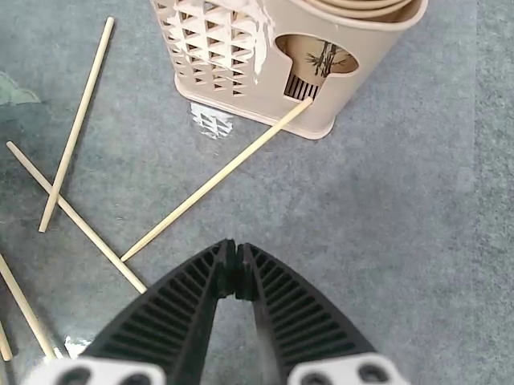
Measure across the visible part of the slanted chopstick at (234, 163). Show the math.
Physical size ~ 19.1 cm
Opposite edges: (121, 260), (310, 98)
Size in the image = sqrt((310 - 121)**2 + (260 - 98)**2) = 249 px
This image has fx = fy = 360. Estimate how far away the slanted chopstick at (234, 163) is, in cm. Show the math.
Distance = focal length * physical size / size in the image = 360 * 19.1 / 249 = 27.6 cm
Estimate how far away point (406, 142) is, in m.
0.327
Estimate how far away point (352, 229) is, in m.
0.308
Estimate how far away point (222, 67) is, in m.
0.251
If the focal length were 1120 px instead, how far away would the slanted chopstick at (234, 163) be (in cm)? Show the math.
Distance = focal length * physical size / size in the image = 1120 * 19.1 / 249 = 85.9 cm
